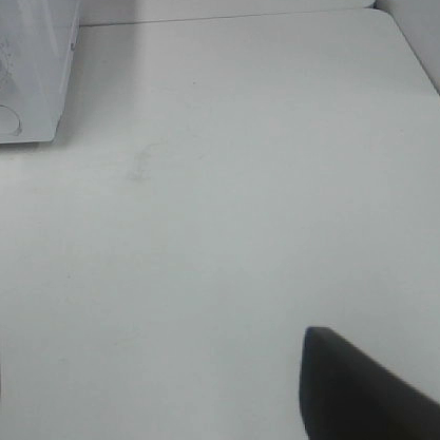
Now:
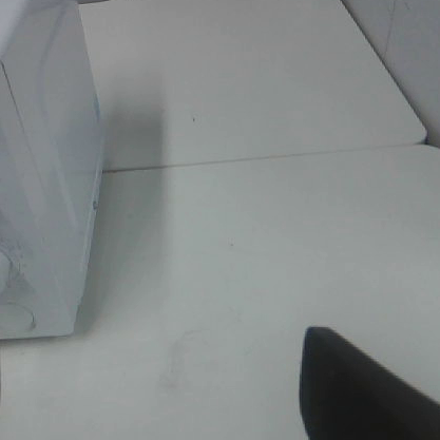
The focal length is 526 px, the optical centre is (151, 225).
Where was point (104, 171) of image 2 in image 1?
[81, 24]
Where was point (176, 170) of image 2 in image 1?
[149, 25]
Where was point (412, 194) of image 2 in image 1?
[354, 45]
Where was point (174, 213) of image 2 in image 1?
[145, 59]
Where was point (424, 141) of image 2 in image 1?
[373, 6]
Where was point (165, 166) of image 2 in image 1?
[138, 22]
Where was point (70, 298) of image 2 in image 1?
[51, 108]
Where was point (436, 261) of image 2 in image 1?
[365, 94]
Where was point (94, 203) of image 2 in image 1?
[72, 44]
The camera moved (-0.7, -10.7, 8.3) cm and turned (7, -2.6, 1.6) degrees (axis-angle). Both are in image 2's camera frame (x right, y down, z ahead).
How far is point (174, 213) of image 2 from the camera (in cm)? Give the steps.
In image 1: (145, 59)
Lens distortion: small
Corrected for the turn = (145, 59) rotated by (-7, 2.6, -1.6) degrees = (165, 127)
Disparity in y = 127 − 213 = -86 px
Pixels from centre = 127 − 225 = -98 px
Depth = (focal length × move down − pixels from centre × move ahead) ÷ disparity = (526 × (-10.7) − (-98) × 8.3) ÷ (-86) = (-5628.2 − (-813.4)) ÷ (-86) = -4814.8 ÷ (-86) = 56.0 cm
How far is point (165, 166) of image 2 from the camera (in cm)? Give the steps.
In image 1: (138, 22)
Lens distortion: small
Corrected for the turn = (138, 22) rotated by (-7, 2.6, -1.6) degrees = (157, 93)
Disparity in y = 93 − 166 = -73 px
Pixels from centre = 93 − 225 = -132 px
Depth = (focal length × move down − pixels from centre × move ahead) ÷ disparity = (526 × (-10.7) − (-132) × 8.3) ÷ (-73) = (-5628.2 − (-1095.6)) ÷ (-73) = -4532.6 ÷ (-73) = 62.1 cm
